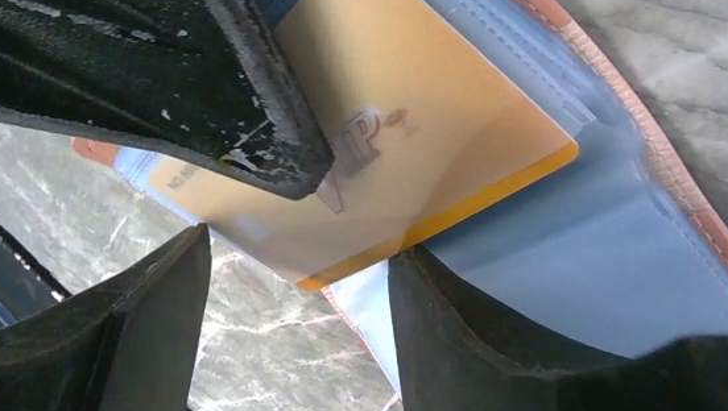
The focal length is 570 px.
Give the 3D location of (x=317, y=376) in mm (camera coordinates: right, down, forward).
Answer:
(-17, 59, 204)

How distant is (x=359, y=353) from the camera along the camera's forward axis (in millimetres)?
187

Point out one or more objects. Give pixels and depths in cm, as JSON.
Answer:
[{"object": "blue pocket", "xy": [591, 252], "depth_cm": 11.5}, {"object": "orange-gold credit card", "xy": [406, 120], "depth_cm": 10.7}]

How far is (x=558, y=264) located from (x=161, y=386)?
0.080 metres

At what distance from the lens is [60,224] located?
0.242m

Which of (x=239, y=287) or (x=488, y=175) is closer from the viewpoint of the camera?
(x=488, y=175)

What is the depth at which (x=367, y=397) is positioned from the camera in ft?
0.640

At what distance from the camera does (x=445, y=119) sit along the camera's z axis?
4.15 inches

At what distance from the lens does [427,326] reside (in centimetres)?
9.4

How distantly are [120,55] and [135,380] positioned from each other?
0.171 feet

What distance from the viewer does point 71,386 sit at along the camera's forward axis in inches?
2.58

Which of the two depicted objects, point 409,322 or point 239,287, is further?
point 239,287

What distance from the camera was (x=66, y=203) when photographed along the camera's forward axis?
232 mm

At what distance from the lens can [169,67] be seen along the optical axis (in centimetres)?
9.1

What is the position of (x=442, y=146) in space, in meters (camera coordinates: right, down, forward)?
(0.015, -0.011, 0.109)

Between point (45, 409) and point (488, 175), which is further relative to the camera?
point (488, 175)

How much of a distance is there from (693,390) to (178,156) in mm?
88

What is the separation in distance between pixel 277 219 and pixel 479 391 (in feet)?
0.255
